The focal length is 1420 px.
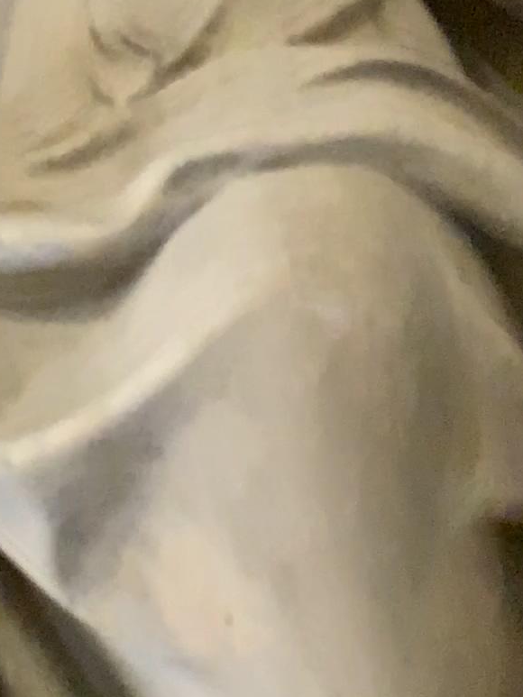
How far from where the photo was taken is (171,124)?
4.86 feet

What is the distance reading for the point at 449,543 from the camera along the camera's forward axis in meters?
1.12

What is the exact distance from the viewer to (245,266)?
1.09 meters

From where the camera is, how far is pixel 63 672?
126cm

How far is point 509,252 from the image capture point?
1.27 meters

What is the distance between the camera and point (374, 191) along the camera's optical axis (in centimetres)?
117

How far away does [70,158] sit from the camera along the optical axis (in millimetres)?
1598

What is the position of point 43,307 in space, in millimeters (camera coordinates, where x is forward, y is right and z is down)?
(1356, -209, -40)

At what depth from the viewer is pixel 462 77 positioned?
7.60 ft

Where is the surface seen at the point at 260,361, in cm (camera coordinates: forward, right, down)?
(105, 0, 1)

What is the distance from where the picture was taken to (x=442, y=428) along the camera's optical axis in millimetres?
1128

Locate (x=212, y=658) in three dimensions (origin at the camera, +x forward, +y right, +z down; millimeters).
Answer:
(1114, -39, 238)
